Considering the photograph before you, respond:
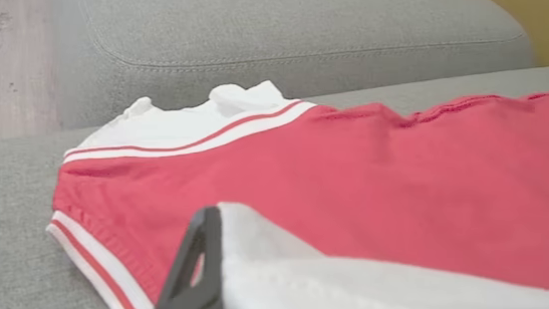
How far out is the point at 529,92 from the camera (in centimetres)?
39.7

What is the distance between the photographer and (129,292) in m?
0.18

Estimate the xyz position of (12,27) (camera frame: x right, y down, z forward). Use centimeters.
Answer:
(-68.9, -33.7, 123.6)

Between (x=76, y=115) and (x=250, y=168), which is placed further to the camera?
(x=76, y=115)

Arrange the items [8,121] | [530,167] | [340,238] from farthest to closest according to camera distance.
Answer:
[8,121] → [530,167] → [340,238]

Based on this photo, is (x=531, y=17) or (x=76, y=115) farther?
(x=531, y=17)

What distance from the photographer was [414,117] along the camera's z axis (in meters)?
0.33

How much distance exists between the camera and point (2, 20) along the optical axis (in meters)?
1.27

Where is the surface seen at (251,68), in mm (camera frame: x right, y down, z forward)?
(-24, -83, 483)

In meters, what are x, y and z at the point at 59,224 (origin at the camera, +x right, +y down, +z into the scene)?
(-0.088, 0.028, 0.192)

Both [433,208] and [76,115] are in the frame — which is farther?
[76,115]

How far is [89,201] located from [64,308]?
0.05m

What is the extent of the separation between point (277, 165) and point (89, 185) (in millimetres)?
95

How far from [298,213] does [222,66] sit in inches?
10.83

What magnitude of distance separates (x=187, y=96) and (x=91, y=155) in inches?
8.59

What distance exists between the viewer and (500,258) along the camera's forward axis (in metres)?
0.22

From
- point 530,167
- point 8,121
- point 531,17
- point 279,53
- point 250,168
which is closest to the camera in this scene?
point 250,168

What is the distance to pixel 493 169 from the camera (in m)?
0.28

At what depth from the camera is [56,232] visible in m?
0.19

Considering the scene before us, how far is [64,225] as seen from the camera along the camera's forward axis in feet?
0.63

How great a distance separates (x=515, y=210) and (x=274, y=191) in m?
0.12

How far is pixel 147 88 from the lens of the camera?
1.485ft

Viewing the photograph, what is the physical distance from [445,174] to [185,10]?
0.34 m
